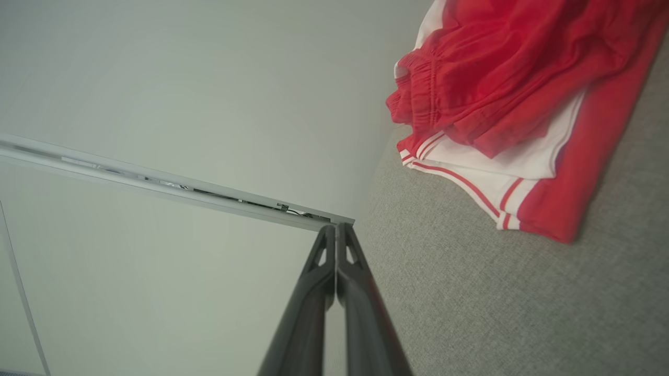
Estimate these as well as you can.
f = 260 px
Q: Who's farther from the camera here, the spot at pixel (533, 141) or the spot at pixel (251, 95)?
A: the spot at pixel (251, 95)
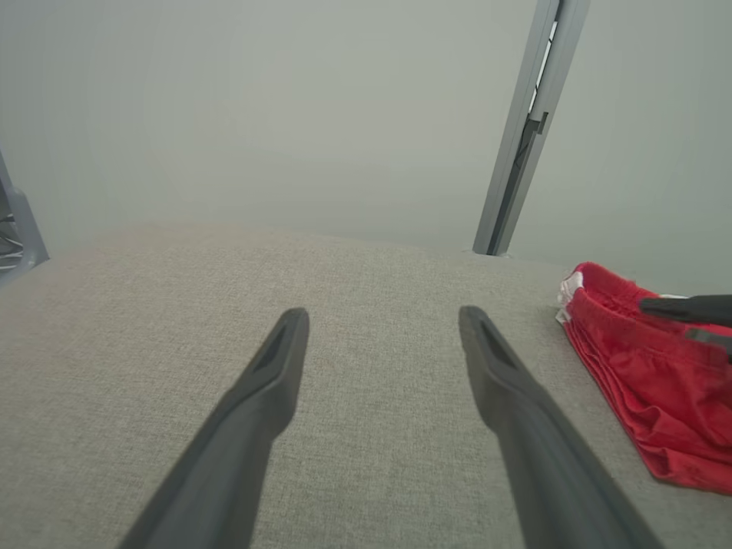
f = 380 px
Q: Who's farther from the camera here, the spot at pixel (495, 298) or the garment seen at (698, 413)?
A: the spot at pixel (495, 298)
